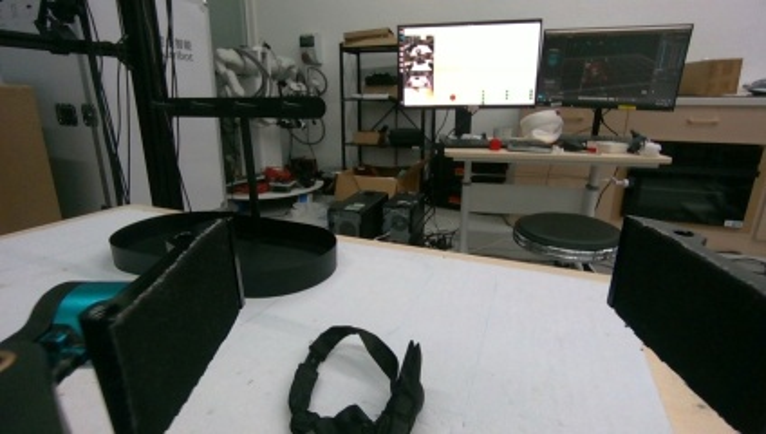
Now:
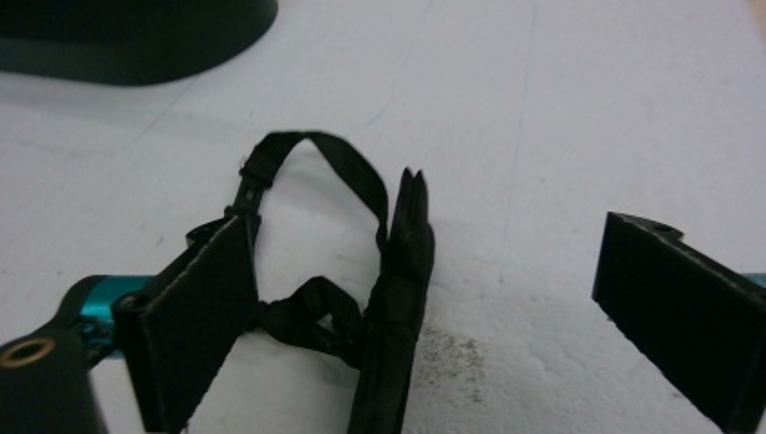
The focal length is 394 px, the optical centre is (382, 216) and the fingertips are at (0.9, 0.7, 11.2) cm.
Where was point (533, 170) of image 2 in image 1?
[487, 369]
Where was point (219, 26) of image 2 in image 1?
[304, 270]
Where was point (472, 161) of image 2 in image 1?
[450, 360]
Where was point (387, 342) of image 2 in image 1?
[394, 423]
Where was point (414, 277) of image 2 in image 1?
[411, 396]
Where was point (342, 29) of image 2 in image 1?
[376, 282]
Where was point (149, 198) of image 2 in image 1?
[245, 358]
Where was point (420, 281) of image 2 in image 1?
[414, 400]
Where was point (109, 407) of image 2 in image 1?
out of view
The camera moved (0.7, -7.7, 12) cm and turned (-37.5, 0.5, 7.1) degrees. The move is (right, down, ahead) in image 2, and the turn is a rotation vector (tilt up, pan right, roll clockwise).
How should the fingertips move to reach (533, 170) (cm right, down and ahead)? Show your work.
Same point in image 1: (487, 369)
Lens distortion: small
Without the rotation = (487, 369) rotated by (37.5, -0.5, -7.1) degrees = (483, 88)
Disparity in y = 88 - 170 = -82 px
Pixels from centre = 88 - 216 = -128 px
Depth = (focal length · move down - pixels from centre · move ahead) / disparity = (394 · (-7.7) - (-128) · 12) / (-82) = (-3033.8 - (-1536)) / (-82) = -1497.8 / (-82) = 18.3 cm
Right of the camera = (x - centre x) · depth / focal length = (533 - 382) · 18.3 / 394 = 7.0 cm
Down from the camera = (y - centre y) · depth / focal length = (170 - 216) · 18.3 / 394 = -2.1 cm
Offset = (right, down, depth) - fingertips = (7.0, -2.1, 18.3) - (0.9, 0.7, 11.2) = (6.1, -2.8, 7.1) cm
Would the fingertips close on that exact spot? no
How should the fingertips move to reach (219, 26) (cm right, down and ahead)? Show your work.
Same point in image 1: (304, 270)
Lens distortion: small
Without the rotation = (304, 270) rotated by (37.5, -0.5, -7.1) degrees = (280, 4)
Disparity in x = 280 - 219 = 61 px
Pixels from centre = 280 - 382 = -102 px
Depth = (focal length · move right - pixels from centre · move ahead) / disparity = (394 · 0.7 - (-102) · 12) / 61 = (275.8 - (-1224)) / 61 = 1499.8 / 61 = 24.6 cm
Right of the camera ≈ -10.3 cm
Down from the camera ≈ -12.0 cm
Offset = (right, down, depth) - fingertips = (-10.3, -12.0, 24.6) - (0.9, 0.7, 11.2) = (-11.2, -12.7, 13.4) cm
Would the fingertips close on that exact spot? no
